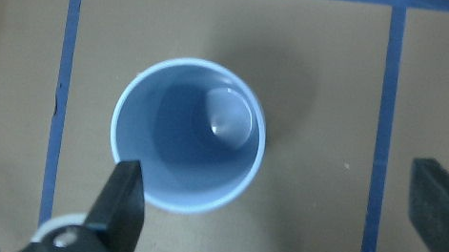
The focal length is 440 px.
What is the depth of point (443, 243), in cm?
11.7
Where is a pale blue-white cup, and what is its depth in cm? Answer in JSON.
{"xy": [188, 119], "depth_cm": 33.0}
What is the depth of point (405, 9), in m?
0.335
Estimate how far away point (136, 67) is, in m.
0.362
